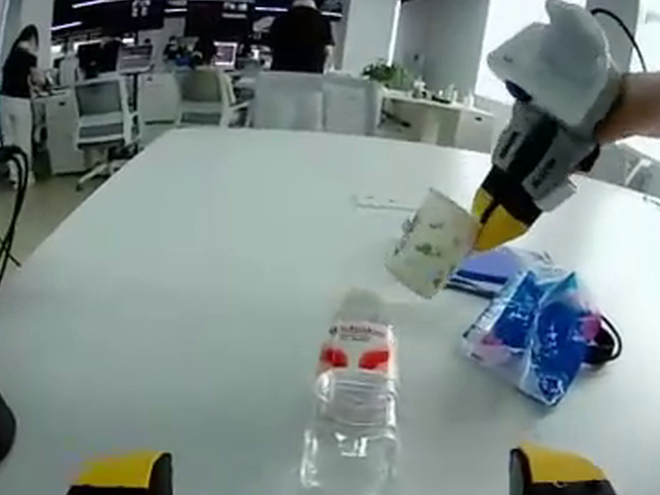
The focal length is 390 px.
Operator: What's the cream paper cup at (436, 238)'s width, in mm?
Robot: 56 millimetres.
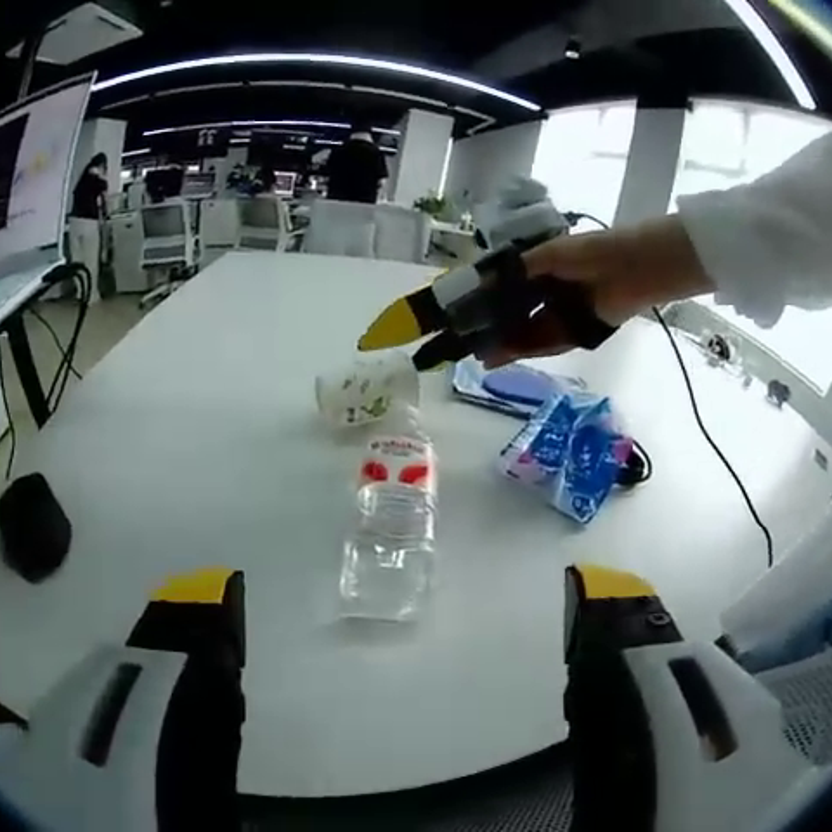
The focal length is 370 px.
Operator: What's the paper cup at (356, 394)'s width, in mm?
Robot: 54 millimetres.
